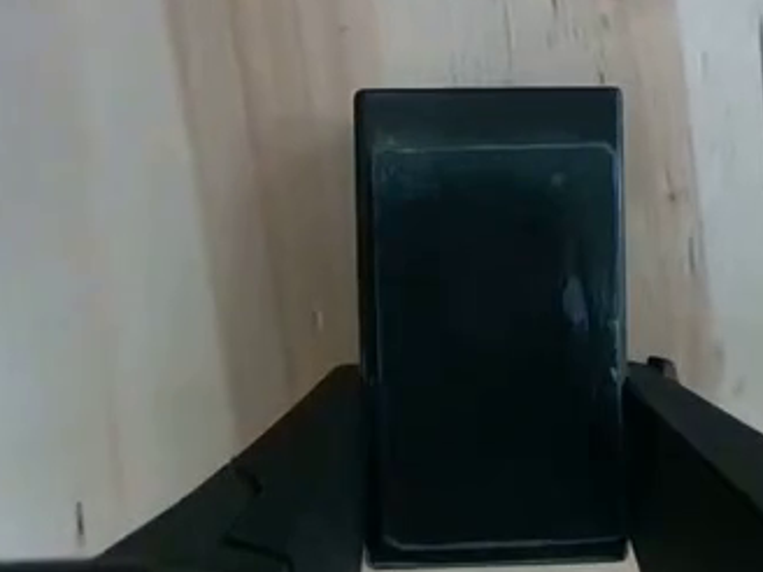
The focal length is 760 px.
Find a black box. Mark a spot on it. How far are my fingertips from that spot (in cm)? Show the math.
Where the fingertips would meet: pixel (509, 405), depth ≈ 10.9 cm
Black box: pixel (489, 319), depth ≈ 9.4 cm
Forward = object depth − fingertip depth = 9.4 − 10.9 = -1.5 cm
Right of the fingertips ≈ -0.4 cm
Down from the fingertips ≈ -1.3 cm
Distance = √(forward² + right² + down²) = √((-1.5)² + (-0.4)² + (-1.3)²) = 2.0 cm
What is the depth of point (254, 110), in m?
0.112
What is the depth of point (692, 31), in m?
0.109
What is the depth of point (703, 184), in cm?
11.0
